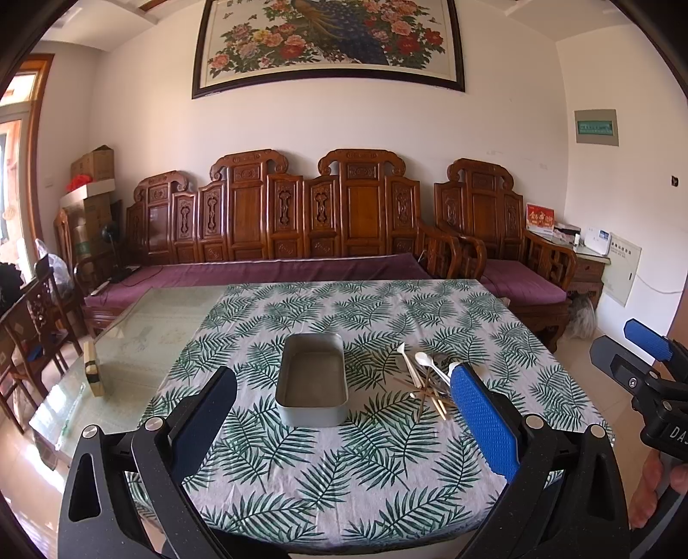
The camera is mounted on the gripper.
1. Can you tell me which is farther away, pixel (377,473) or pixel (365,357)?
Comparing how far pixel (377,473) and pixel (365,357) are from the camera, the farther is pixel (365,357).
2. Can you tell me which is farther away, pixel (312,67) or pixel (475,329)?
Comparing how far pixel (312,67) and pixel (475,329) are from the camera, the farther is pixel (312,67).
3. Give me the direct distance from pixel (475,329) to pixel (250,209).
The direct distance between pixel (475,329) and pixel (250,209) works out to 139.0 centimeters.
